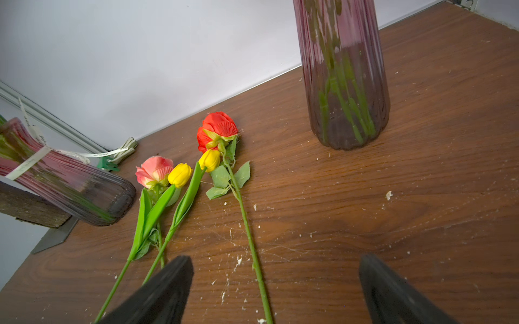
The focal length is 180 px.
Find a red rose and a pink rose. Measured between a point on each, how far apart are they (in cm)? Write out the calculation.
Red rose: at (219, 125), depth ≈ 36.2 cm
Pink rose: at (155, 168), depth ≈ 37.8 cm
Gap in the image plane ≈ 15.8 cm
Depth gap = 37.8 - 36.2 = 1.6 cm
Distance = √(gap in the image plane² + depth gap²) = √(15.8² + 1.6²) = 15.9 cm
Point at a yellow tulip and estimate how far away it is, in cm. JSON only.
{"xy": [179, 177], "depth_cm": 34.1}
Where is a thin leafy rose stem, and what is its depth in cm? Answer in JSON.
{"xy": [235, 188], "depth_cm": 29.6}
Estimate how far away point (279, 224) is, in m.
0.234
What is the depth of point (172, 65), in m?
0.501
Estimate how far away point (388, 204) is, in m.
0.192
